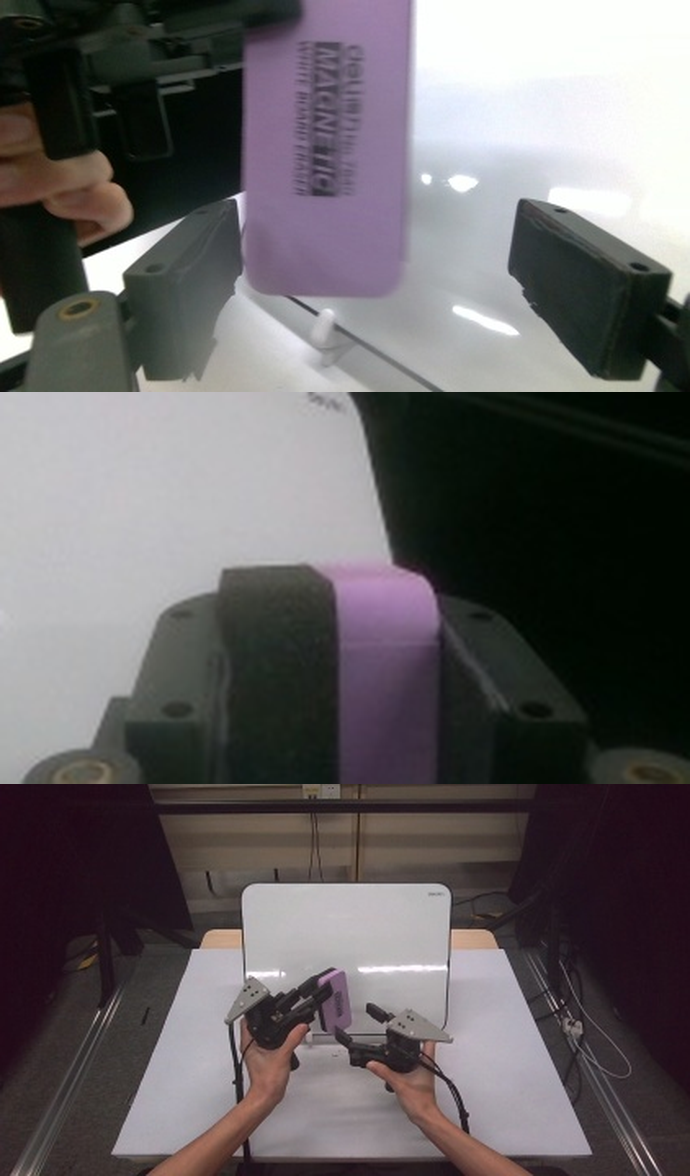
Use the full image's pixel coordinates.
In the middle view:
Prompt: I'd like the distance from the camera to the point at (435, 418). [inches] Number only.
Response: 42.3

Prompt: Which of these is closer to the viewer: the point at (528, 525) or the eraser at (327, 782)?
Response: eraser at (327, 782)

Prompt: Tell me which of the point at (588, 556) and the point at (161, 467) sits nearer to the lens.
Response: point at (161, 467)

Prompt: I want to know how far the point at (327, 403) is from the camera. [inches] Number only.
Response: 14.4

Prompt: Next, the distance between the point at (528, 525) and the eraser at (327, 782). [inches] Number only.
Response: 37.3

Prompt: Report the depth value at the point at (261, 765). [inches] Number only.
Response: 3.6

